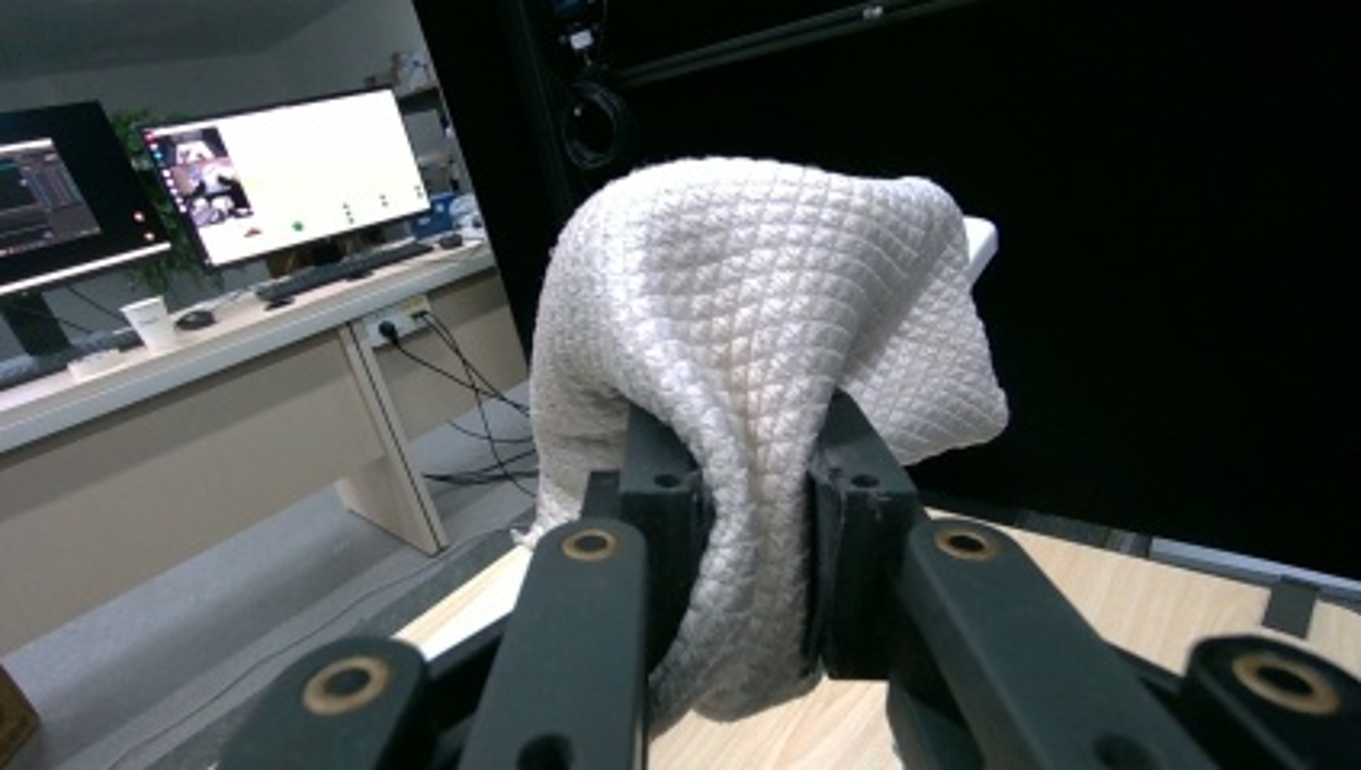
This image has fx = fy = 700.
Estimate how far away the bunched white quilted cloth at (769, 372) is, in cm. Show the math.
True span ≈ 7.3 cm
Edges: (751, 709), (781, 164)
Span in the image = √((781 - 751)² + (709 - 164)²) = 546 px
Distance = focal length · true span / span in the image = 700 · 7.3 / 546 = 9.4 cm
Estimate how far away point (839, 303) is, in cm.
9.4
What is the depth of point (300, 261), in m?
1.922
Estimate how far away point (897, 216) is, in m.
0.101
